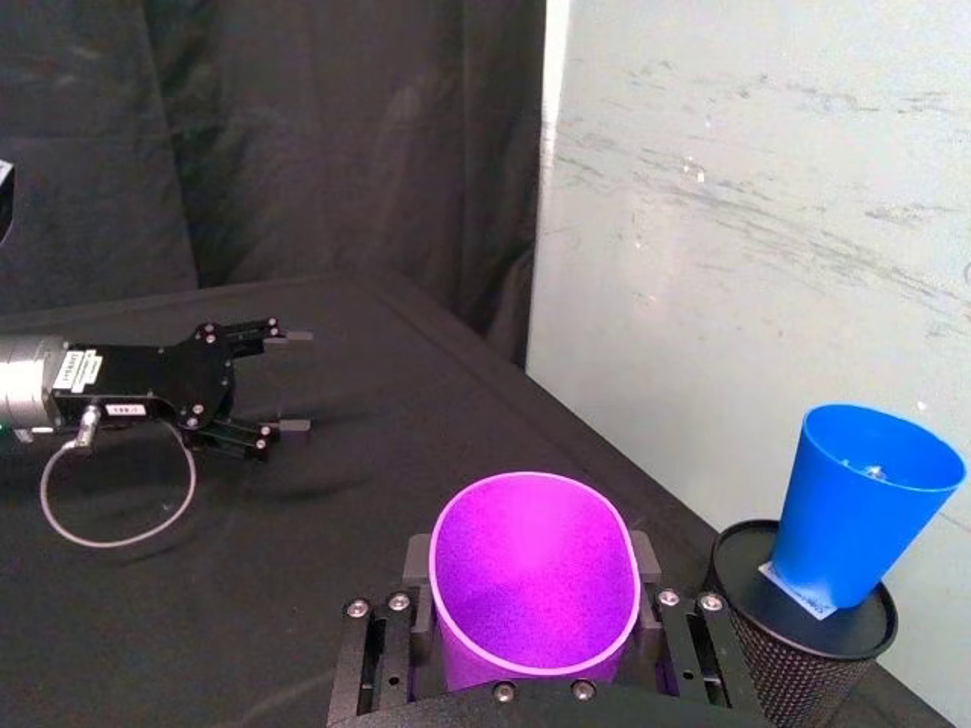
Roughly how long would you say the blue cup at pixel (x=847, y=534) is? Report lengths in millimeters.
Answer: 92
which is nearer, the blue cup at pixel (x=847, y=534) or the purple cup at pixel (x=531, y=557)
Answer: purple cup
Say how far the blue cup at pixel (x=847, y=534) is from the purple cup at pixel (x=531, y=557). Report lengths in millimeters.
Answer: 168
